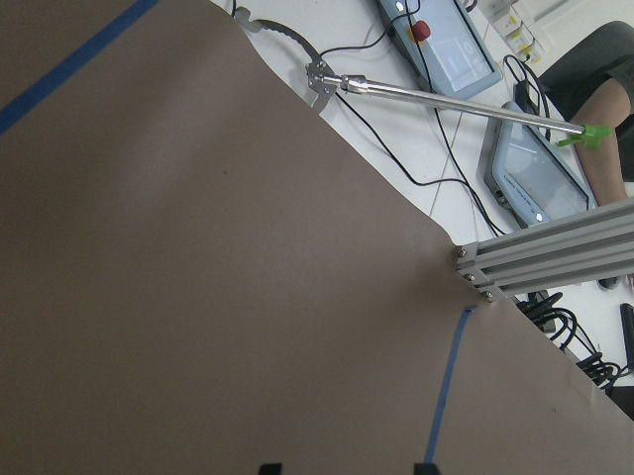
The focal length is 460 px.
* **range to the spot at pixel [533, 139]:** 0.885m.
* **nearest to cam (the spot at pixel [533, 181]|the spot at pixel [191, 335]):** The spot at pixel [191, 335].
* **farthest of the spot at pixel [127, 296] and the spot at pixel [210, 138]:** The spot at pixel [210, 138].
* **more remote of the spot at pixel [547, 259] and the spot at pixel [260, 215]:** The spot at pixel [547, 259].
* **the spot at pixel [210, 138] / the spot at pixel [533, 181] distance:** 0.682m.
